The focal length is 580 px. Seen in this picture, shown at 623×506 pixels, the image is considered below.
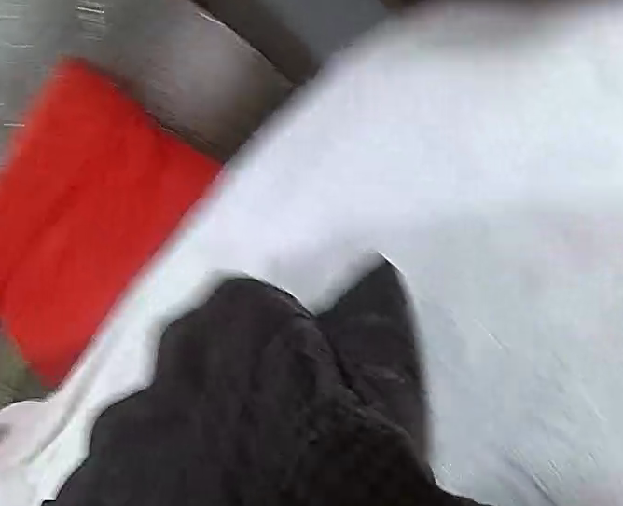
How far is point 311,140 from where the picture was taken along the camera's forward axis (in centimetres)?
57.0

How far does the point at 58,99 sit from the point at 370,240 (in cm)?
69.2

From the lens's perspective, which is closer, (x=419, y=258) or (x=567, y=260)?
(x=567, y=260)

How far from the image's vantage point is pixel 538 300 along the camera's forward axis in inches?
8.89

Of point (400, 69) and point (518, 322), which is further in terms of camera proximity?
point (400, 69)

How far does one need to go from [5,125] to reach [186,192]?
381 mm

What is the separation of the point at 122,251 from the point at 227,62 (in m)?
0.40

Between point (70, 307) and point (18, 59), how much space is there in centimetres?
44.6

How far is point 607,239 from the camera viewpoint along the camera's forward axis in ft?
0.72

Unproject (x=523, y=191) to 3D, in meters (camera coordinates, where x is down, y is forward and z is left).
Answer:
(-0.036, 0.280, -0.107)

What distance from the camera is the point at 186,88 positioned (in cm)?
93.3

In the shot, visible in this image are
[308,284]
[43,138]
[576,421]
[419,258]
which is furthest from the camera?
[43,138]

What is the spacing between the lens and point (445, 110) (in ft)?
1.32

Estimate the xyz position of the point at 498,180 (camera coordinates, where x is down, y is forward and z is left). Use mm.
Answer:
(-44, 301, -100)

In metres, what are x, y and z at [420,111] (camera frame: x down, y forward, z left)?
(-0.113, 0.430, -0.082)

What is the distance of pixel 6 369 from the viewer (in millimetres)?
978

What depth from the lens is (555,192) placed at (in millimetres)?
263

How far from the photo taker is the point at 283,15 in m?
0.96

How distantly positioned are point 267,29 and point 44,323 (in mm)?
615

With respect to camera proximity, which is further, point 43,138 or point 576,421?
point 43,138

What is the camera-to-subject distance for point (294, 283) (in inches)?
15.28

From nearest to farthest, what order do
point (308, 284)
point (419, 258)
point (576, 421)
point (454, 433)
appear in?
point (576, 421) → point (454, 433) → point (419, 258) → point (308, 284)

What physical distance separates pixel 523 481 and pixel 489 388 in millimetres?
45
